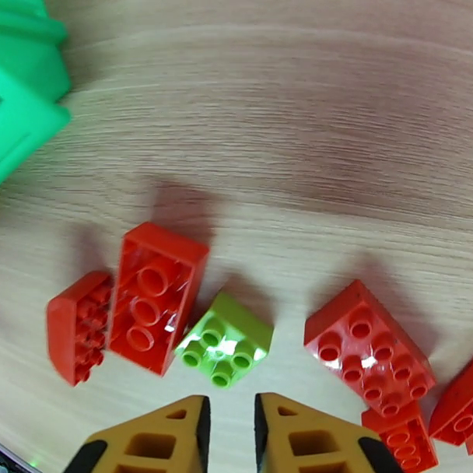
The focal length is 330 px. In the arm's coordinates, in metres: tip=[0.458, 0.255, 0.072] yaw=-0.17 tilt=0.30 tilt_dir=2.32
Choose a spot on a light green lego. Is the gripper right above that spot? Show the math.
Light green lego: pixel (229, 342)
Going straight down, the gripper lands at: (260, 331)
Error right in the image: about -0.011 m
Error up in the image: about -0.004 m
Image right, in the arm's axes = (cos(yaw), sin(yaw)) = (cos(-0.17), sin(-0.17)) = (0.986, -0.169)
Image up, in the arm's axes = (-sin(yaw), cos(yaw)) = (0.169, 0.986)
Move = error right * image right + error up * image up = -0.011 * (0.986, -0.169) + (-0.004) * (0.169, 0.986) = (-0.012, -0.002) m
New position = tip + move = (0.458, 0.255) + (-0.012, -0.002) = (0.446, 0.253) m
Length of the move = sqrt((-0.012)^2 + (-0.002)^2) = 0.012 m
Lined up (within 0.02 m)? 0.012 < 0.02, so yes
